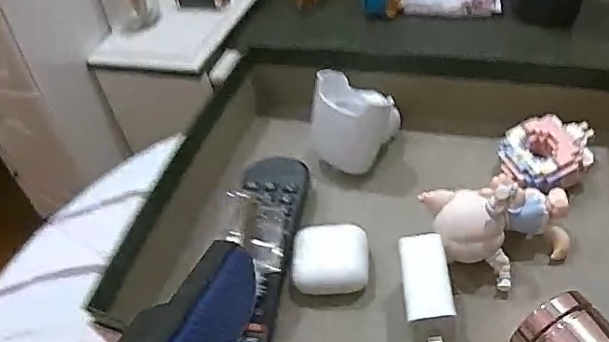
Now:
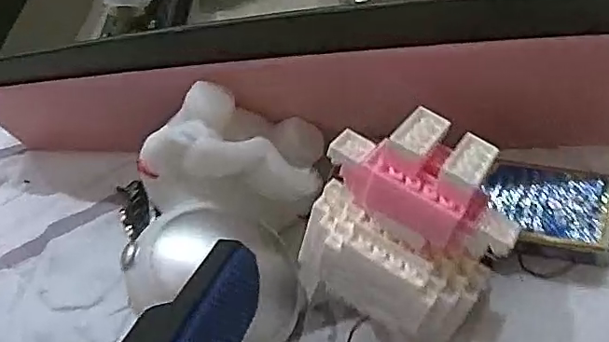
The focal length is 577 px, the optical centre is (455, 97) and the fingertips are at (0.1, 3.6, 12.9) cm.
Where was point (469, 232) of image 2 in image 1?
out of view
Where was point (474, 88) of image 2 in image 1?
out of view
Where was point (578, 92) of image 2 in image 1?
out of view
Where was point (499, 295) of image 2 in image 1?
out of view
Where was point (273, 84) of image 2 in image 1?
out of view
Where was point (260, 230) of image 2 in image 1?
out of view
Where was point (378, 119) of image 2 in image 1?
out of view
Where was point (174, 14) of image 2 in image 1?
[273, 306]
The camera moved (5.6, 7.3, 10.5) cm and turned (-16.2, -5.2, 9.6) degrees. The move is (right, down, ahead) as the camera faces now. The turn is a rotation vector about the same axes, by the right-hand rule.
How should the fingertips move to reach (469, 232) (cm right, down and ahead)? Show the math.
Match in image 1: out of view, so can't triangulate
Estimated depth ~ 11.4 cm
Right of the camera = (x - centre x) * depth / focal length = (469 - 455) * 11.4 / 577 = 0.3 cm
Down from the camera = (y - centre y) * depth / focal length = (232 - 97) * 11.4 / 577 = 2.7 cm
Offset = (right, down, depth) - fingertips = (0.3, 2.7, 11.4) - (0.1, 3.6, 12.9) = (0.2, -0.9, -1.5) cm
If I closed now, would that point be between the fingertips? maybe
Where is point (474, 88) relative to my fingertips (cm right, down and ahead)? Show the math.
Match in image 1: out of view, so can't triangulate
Estimated depth ~ 13.8 cm
Right of the camera = (x - centre x) * depth / focal length = (474 - 455) * 13.8 / 577 = 0.5 cm
Down from the camera = (y - centre y) * depth / focal length = (88 - 97) * 13.8 / 577 = -0.2 cm
Offset = (right, down, depth) - fingertips = (0.5, -0.2, 13.8) - (0.1, 3.6, 12.9) = (0.4, -3.8, 0.9) cm
If I closed now, would that point be between the fingertips? no
